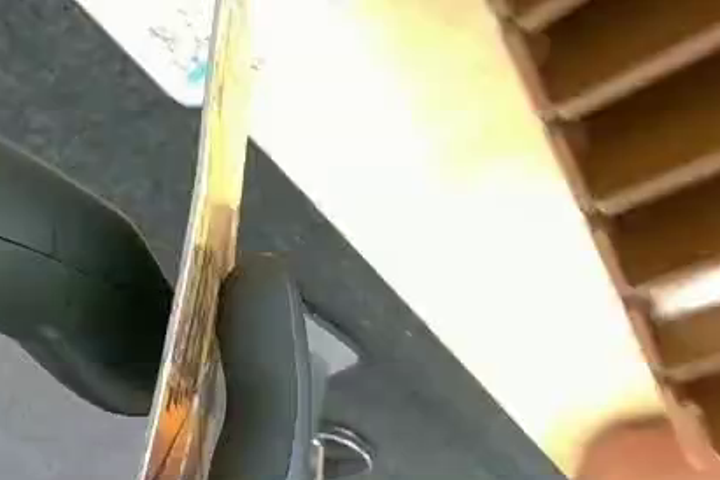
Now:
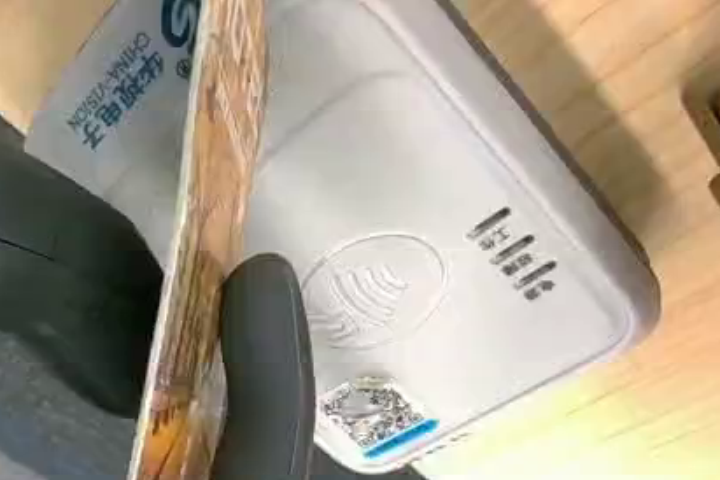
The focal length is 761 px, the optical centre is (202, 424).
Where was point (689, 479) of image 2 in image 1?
[452, 135]
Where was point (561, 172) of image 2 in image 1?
out of view
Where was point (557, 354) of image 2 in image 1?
out of view
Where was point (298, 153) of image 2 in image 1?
out of view
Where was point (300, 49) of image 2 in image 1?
out of view
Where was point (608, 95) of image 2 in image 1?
out of view
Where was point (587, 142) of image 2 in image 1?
out of view
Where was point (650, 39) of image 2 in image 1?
out of view
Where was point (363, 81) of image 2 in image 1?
out of view
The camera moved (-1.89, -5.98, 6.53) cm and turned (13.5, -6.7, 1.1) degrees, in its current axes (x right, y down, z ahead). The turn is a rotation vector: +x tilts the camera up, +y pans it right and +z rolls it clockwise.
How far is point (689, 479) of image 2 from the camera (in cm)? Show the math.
In image 1: (452, 135)
Lens distortion: small
With the camera's turn undone = (452, 135) rotated by (-13.5, 6.7, -1.1) degrees = (533, 313)
Shift in y = 313 - 479 = -166 px
Pixels from centre = 313 - 424 = -111 px
Depth = (focal length * move down - pixels from centre * move ahead) / shift = (761 * (-5.98) - (-111) * 6.53) / (-166) = (-4550.78 - (-724.83)) / (-166) = -3825.95 / (-166) = 23.0 cm
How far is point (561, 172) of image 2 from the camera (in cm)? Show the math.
In image 1: out of view, so can't triangulate
Estimated depth ~ 14.5 cm
